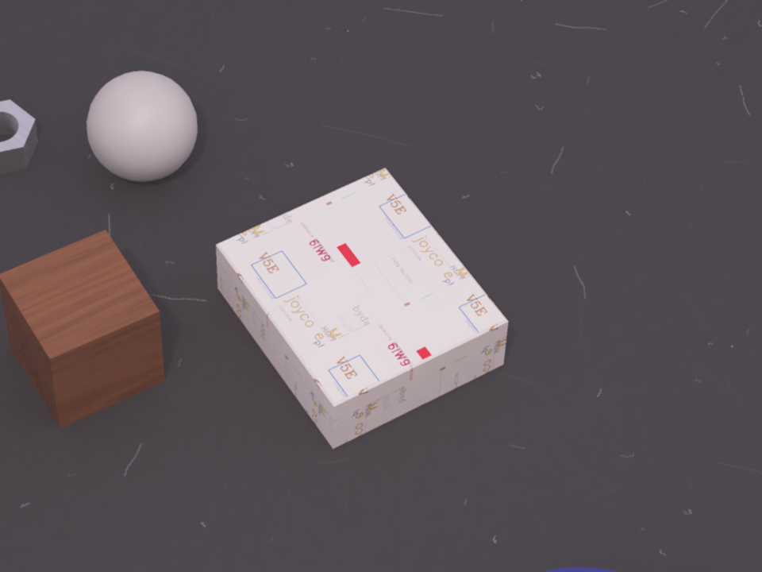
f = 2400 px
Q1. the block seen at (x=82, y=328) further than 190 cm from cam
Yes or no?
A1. no

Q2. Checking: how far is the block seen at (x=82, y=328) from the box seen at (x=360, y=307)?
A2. 10.2 cm

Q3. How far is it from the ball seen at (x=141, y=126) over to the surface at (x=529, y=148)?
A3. 15.8 cm

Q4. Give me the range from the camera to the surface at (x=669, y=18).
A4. 100.4 cm

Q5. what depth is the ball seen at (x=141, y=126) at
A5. 91.0 cm

